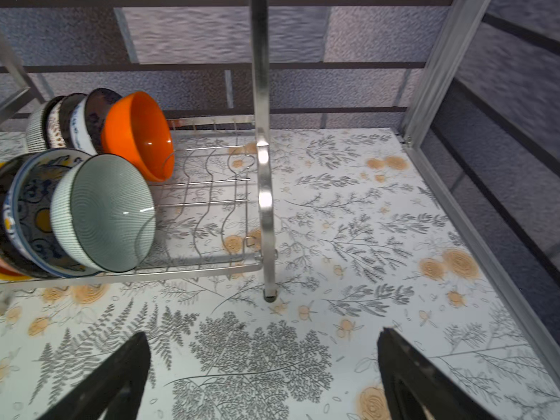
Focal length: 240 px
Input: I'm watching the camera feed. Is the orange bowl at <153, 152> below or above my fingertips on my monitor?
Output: above
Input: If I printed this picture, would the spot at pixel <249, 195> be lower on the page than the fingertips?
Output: no
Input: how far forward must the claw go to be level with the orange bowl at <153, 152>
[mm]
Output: 292 mm
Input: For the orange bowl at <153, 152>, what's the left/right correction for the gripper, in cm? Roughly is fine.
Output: left 16 cm
